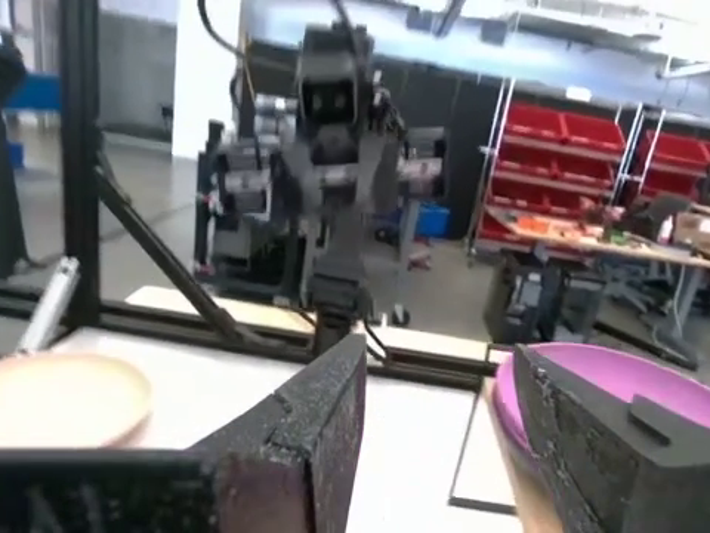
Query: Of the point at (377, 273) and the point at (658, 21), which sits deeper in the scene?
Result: The point at (658, 21)
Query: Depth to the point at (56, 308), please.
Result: Approximately 25.4 inches
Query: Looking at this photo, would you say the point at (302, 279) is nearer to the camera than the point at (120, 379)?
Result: No
